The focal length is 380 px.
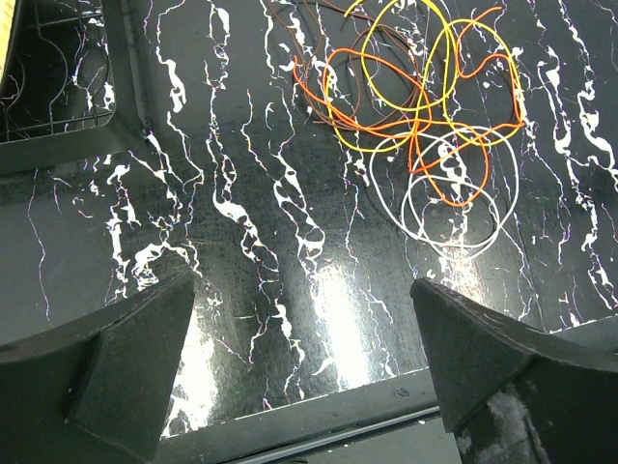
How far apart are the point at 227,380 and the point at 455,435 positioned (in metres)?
0.242

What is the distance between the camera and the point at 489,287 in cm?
35.6

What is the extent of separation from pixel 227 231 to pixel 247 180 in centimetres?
5.0

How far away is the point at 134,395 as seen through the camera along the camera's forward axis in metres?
0.095

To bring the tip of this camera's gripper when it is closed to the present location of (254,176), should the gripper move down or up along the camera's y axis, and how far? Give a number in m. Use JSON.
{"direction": "up", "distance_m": 0.073}

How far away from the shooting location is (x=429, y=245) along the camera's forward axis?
0.354 meters

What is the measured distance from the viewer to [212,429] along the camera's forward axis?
0.309m

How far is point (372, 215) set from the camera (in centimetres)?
35.1

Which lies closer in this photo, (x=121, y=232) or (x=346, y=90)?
(x=121, y=232)

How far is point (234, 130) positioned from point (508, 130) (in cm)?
27.6

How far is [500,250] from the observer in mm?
362

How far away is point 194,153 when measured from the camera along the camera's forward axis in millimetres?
339

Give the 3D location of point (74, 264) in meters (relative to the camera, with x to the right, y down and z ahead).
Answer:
(-0.197, 0.024, 0.313)

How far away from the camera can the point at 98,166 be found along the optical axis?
32.6cm

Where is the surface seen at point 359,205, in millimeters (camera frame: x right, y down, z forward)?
(46, -28, 351)

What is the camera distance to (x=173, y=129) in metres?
0.340

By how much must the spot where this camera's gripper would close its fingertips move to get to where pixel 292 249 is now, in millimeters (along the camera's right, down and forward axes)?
(-14, -6, 188)

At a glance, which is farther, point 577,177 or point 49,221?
point 577,177

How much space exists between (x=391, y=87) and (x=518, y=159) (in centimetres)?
14.8

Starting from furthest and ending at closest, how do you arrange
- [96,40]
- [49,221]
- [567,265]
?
[567,265] → [96,40] → [49,221]

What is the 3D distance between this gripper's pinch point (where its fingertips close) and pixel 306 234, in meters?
0.193

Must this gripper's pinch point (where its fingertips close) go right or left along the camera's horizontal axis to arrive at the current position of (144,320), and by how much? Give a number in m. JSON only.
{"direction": "left", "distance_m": 0.042}

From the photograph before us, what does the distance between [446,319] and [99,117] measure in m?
0.342

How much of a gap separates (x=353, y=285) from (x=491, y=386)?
250mm

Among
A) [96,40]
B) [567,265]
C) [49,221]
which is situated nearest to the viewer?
[49,221]

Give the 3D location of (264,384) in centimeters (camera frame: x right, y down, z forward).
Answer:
(-3.9, 12.6, 31.8)

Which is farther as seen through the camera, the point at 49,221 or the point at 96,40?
the point at 96,40
